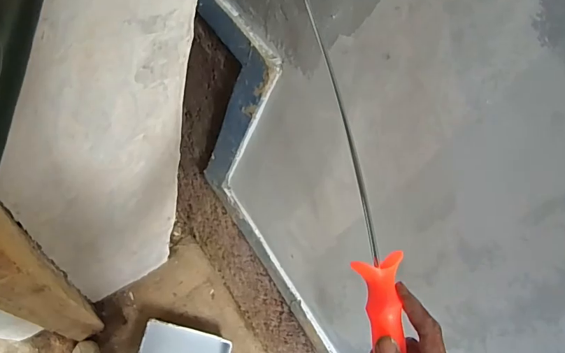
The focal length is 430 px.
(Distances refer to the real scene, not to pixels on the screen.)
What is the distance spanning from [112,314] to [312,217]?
0.843m

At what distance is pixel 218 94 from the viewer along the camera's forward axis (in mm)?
805

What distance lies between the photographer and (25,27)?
0.641 ft

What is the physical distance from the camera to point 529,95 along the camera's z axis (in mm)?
337

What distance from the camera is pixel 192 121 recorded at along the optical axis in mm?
972

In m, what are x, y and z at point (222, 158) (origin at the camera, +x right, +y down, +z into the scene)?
(-0.127, -0.037, 0.905)

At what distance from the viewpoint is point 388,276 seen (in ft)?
1.137

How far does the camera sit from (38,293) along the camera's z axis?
0.563 metres

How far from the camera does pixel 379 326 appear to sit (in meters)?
0.339

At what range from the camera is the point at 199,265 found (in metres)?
1.366

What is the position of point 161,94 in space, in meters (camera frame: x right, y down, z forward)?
(-0.154, -0.108, 0.540)

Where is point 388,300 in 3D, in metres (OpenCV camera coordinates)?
(0.090, 0.100, 0.341)

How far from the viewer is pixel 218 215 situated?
43.69 inches
